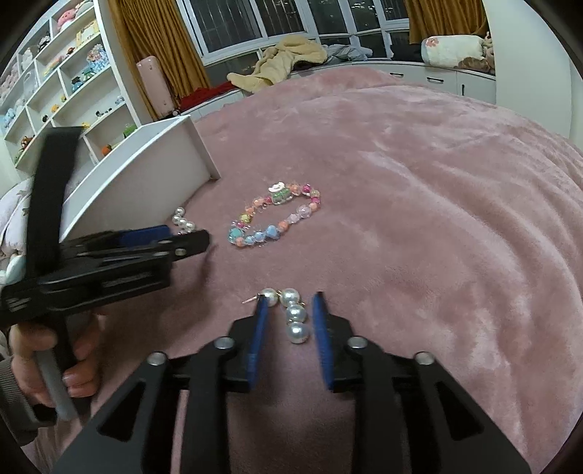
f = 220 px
Of the pink blanket at pixel (419, 218) and the white box at pixel (145, 174), the camera is farther from the white box.
Of point (243, 327) and point (305, 244), nearest the camera position is point (243, 327).
The image puts point (194, 81) at a depth of 56 in.
The image puts point (434, 311) at a depth of 4 in.
Judging by eye, point (242, 204) is 9 in from the camera.
Point (383, 65) sits 49 in from the camera.
Point (411, 340) sits 4 in from the camera.
